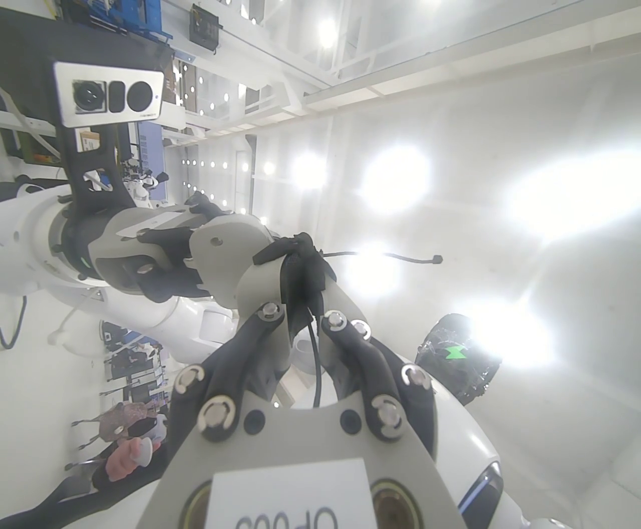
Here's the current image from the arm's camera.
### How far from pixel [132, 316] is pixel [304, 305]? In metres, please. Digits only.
0.278

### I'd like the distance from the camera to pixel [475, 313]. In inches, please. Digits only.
147.8

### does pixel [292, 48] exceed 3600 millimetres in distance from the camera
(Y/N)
Y

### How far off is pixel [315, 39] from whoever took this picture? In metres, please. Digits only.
4.550

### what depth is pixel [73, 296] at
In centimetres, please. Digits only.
23.4

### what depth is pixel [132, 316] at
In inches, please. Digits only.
11.1

